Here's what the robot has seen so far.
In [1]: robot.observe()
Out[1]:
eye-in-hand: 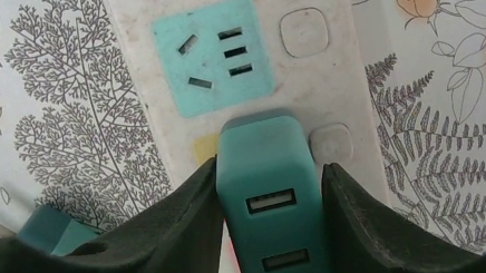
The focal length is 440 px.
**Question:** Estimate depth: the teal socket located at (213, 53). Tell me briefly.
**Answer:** It's roughly 14.5 centimeters from the lens.

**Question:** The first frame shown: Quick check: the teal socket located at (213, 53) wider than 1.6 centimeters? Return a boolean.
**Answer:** True

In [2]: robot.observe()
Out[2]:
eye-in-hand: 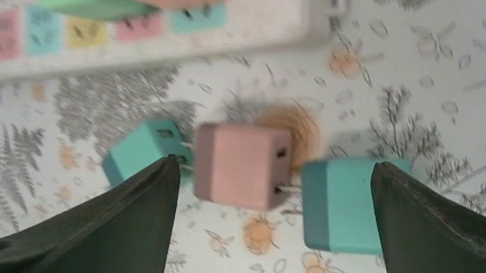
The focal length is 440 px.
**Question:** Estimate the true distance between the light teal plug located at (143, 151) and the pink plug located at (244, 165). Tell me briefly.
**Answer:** approx 6.8 centimeters

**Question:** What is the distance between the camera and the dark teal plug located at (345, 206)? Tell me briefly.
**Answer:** 19.0 centimeters from the camera.

